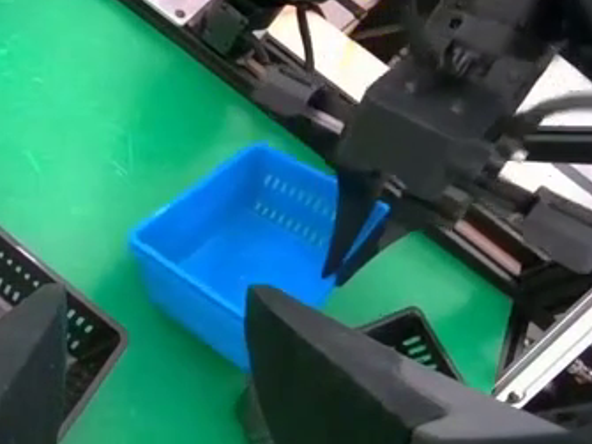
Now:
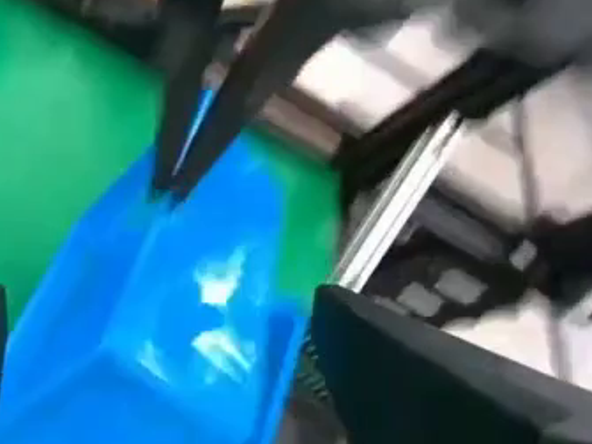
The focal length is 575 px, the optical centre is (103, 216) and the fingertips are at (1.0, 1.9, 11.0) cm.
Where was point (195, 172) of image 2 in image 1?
[355, 264]
